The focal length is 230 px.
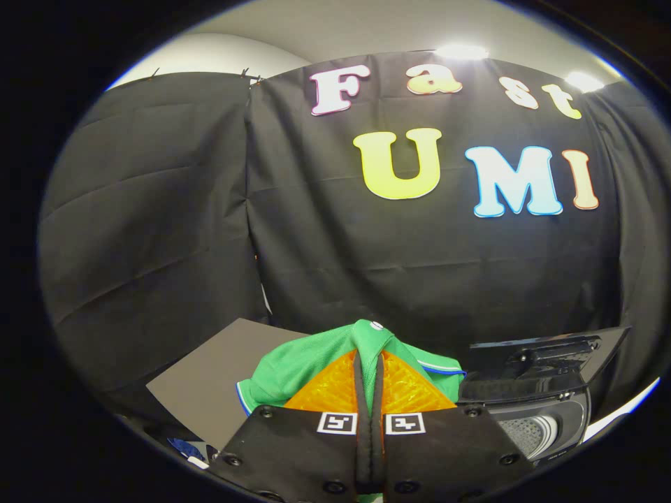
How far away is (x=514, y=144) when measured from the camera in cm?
56.6

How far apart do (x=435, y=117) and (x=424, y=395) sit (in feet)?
3.183

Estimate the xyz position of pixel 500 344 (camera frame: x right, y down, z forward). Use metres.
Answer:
(0.243, 0.162, 0.252)

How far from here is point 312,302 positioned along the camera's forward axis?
0.956 metres

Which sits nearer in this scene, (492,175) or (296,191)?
(492,175)

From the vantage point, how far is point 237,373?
280 millimetres

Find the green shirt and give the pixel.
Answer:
[302, 362]

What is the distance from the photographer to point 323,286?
0.940m

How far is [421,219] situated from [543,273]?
0.562 metres

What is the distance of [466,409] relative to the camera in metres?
0.052

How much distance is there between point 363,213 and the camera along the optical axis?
84.4 cm

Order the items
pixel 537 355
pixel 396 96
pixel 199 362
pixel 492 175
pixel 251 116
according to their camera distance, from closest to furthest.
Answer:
1. pixel 537 355
2. pixel 199 362
3. pixel 492 175
4. pixel 396 96
5. pixel 251 116

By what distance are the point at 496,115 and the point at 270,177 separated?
3.132 ft

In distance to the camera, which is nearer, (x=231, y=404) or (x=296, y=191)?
(x=231, y=404)

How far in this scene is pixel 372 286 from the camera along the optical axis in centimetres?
89.3

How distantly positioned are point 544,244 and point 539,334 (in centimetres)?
49.3

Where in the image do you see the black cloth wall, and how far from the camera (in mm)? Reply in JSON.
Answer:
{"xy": [409, 251], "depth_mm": 816}

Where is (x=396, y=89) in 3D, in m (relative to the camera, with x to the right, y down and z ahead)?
(0.213, -0.793, 0.707)

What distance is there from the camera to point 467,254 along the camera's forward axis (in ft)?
2.402
